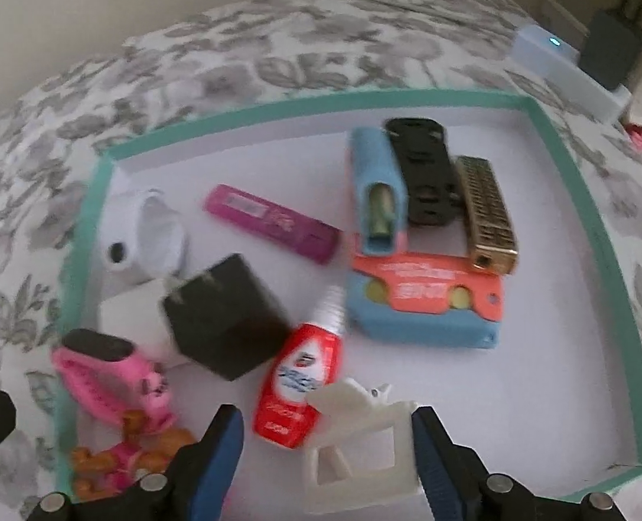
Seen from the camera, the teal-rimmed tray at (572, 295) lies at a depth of 6.5 in.
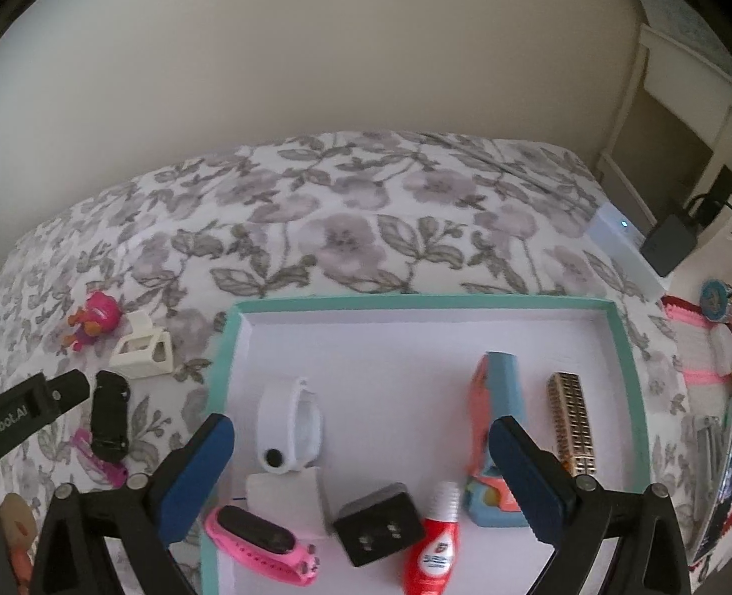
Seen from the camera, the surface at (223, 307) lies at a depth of 9.2 in.
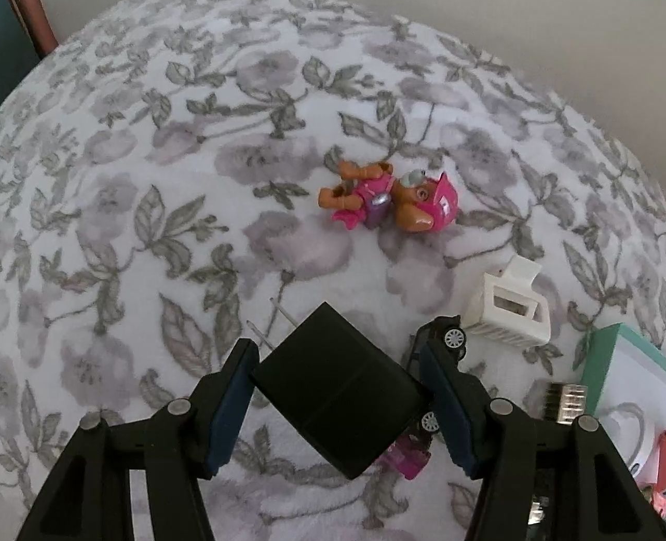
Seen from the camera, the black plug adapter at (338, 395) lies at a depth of 3.9 in.
